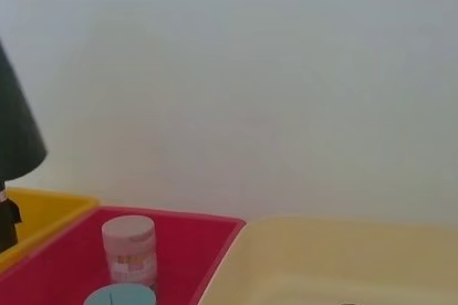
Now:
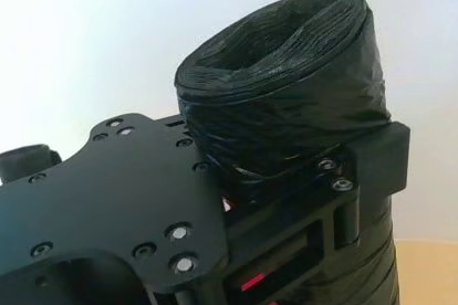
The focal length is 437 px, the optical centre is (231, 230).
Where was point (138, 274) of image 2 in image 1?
moved
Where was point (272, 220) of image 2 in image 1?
moved
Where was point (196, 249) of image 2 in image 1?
moved
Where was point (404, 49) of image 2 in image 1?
[292, 65]
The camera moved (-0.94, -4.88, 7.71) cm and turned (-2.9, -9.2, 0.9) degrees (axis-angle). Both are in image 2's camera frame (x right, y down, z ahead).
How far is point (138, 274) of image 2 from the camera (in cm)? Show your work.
Match in image 1: it moved, so can't triangulate
Depth ≈ 8.5 cm
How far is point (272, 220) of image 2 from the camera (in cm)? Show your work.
Match in image 1: it moved, so can't triangulate
Depth ≈ 9.7 cm
